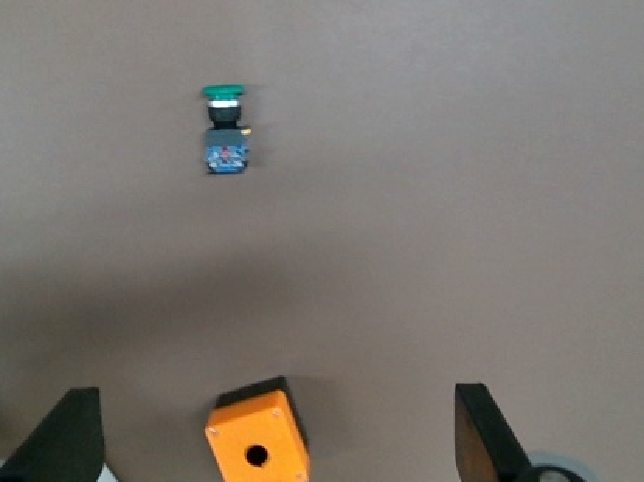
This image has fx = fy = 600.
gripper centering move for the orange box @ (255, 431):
0.043m to the left, 0.211m down.
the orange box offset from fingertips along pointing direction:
0.352m.
